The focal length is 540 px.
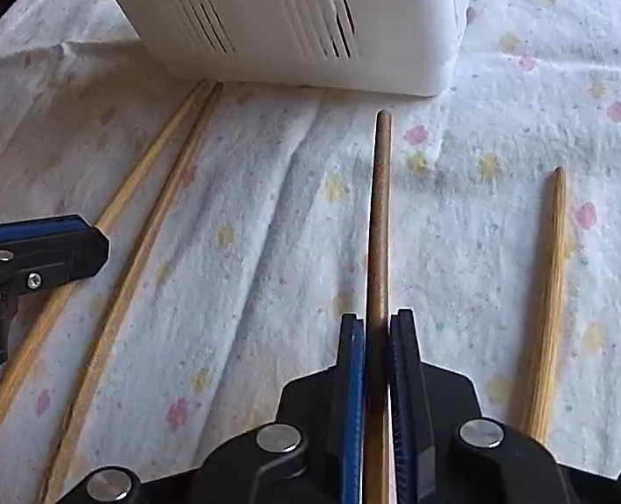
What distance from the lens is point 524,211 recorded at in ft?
0.523

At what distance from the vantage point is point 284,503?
71mm

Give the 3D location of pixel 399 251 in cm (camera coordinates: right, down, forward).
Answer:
(2.8, 0.0, 16.7)

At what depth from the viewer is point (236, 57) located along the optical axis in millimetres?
206

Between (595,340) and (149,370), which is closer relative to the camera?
(595,340)

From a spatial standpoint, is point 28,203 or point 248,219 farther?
point 28,203

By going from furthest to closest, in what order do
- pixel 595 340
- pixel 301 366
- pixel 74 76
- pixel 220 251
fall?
pixel 74 76 > pixel 220 251 > pixel 301 366 > pixel 595 340

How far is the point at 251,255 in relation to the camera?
0.181 metres

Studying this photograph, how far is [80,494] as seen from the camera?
65 mm

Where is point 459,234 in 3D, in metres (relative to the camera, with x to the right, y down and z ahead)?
(0.046, -0.005, 0.163)

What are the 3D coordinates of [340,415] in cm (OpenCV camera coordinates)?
(0.5, 2.7, 8.6)

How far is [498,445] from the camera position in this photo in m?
0.072

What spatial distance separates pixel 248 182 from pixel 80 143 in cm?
10.0

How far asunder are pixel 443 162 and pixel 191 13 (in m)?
0.110

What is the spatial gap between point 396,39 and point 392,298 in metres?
0.085

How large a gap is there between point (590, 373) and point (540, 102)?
0.098 m

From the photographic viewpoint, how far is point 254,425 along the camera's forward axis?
0.154m

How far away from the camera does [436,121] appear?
184 mm

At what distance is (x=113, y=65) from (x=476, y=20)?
18.2 centimetres

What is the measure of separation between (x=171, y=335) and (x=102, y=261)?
1.68 inches

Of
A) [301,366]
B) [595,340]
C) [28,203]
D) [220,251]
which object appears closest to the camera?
[595,340]

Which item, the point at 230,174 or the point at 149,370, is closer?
the point at 149,370

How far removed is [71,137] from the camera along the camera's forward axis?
24.1 cm
